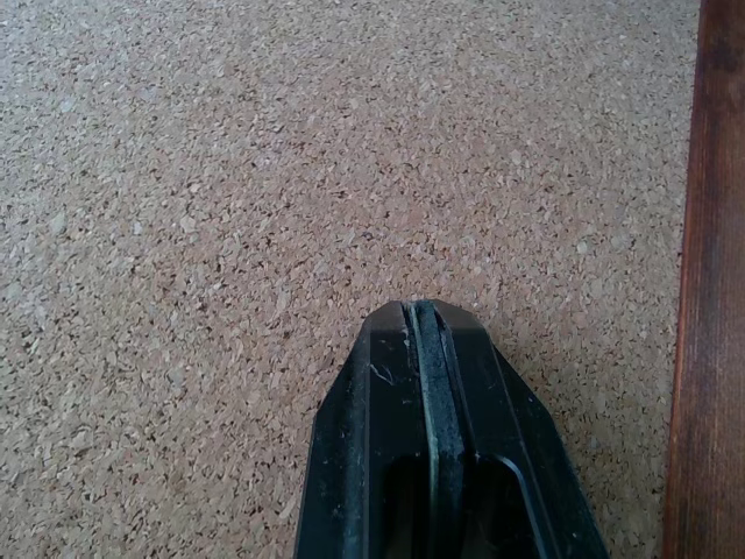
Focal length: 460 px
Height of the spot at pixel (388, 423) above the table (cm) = 3.4
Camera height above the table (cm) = 9.9
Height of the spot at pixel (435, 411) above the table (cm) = 3.2
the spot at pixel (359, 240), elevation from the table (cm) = 0.0
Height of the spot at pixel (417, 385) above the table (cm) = 3.1
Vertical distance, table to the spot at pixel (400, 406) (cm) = 3.3
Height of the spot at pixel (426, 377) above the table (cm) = 2.8
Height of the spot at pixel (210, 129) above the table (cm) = 0.0
